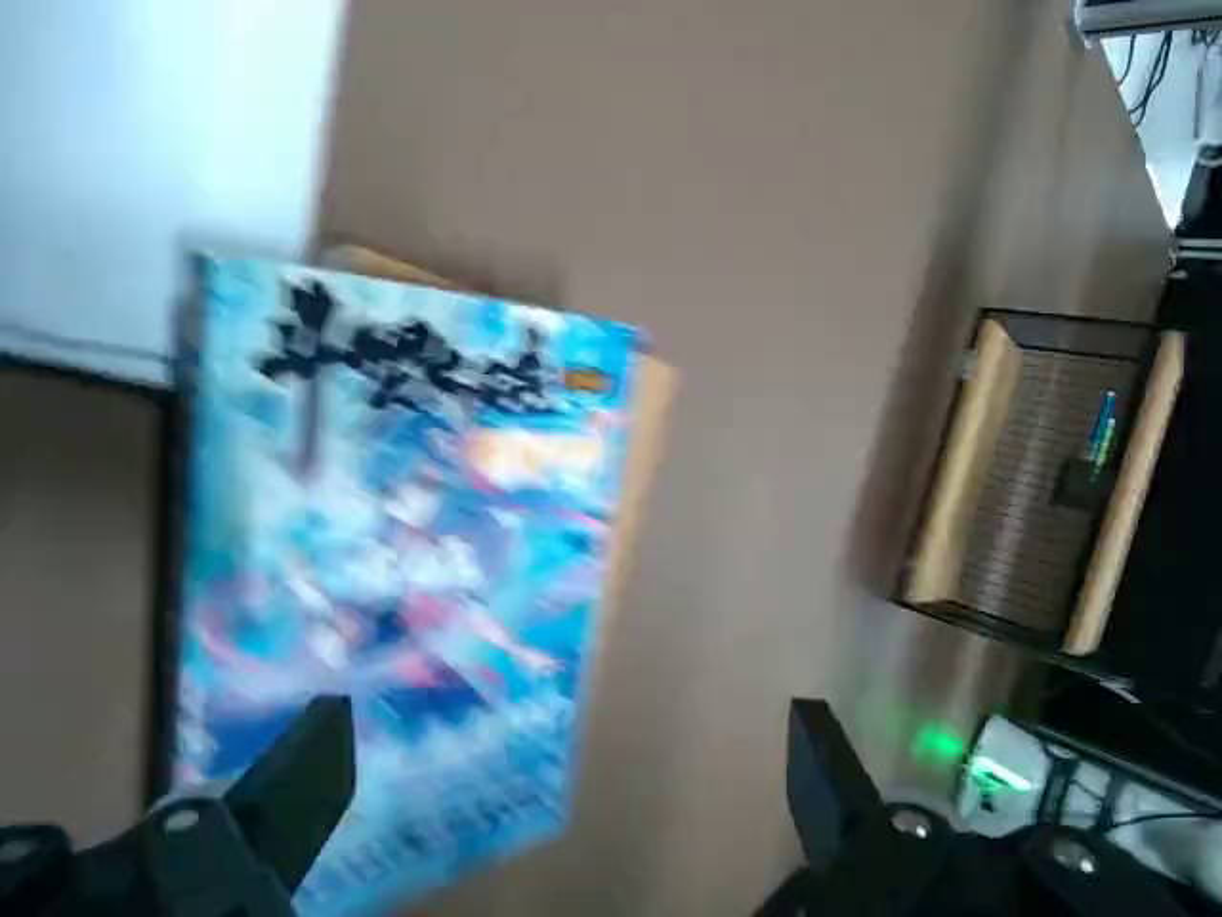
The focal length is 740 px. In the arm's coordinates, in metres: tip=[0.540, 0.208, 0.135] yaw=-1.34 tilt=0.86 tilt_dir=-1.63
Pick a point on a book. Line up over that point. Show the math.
Book: pixel (403, 575)
Where the gripper would land: (346, 567)
Offset right in the picture ≈ 0.018 m
Offset up in the picture ≈ -0.009 m
Picture right, in the arm's axes = (cos(yaw), sin(yaw)) = (cos(-1.34), sin(-1.34)) = (0.229, -0.973)
Picture up, in the arm's axes = (-sin(yaw), cos(yaw)) = (0.973, 0.229)
Move = offset right × picture right + offset up × picture up = 0.018 × (0.229, -0.973) + (-0.009) × (0.973, 0.229) = (-0.005, -0.020) m
Target = tip + move = (0.540, 0.208) + (-0.005, -0.020) = (0.535, 0.188) m
Length of the move = √((-0.005)² + (-0.020)²) = 0.021 m
Lined up before the move (within 0.02 m)? 0.021 ≥ 0.02, so no
